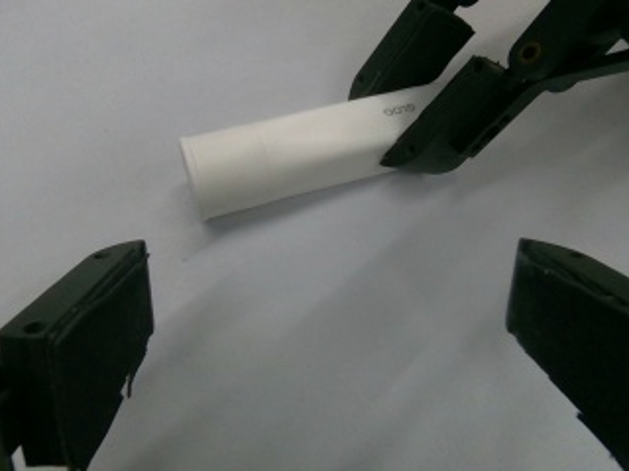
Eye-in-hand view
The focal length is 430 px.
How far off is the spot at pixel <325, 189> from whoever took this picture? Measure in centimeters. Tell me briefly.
14.4 cm.
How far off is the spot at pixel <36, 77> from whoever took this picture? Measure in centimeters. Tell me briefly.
15.2 cm.
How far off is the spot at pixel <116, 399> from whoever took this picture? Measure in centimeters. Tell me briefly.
7.7 cm.
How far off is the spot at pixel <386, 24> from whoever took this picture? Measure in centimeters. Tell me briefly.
18.5 cm.
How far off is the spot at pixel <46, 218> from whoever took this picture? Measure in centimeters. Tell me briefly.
12.8 cm.
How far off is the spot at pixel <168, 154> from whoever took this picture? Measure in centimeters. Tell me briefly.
14.4 cm.
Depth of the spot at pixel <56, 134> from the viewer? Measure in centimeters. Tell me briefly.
Its depth is about 14.3 cm.
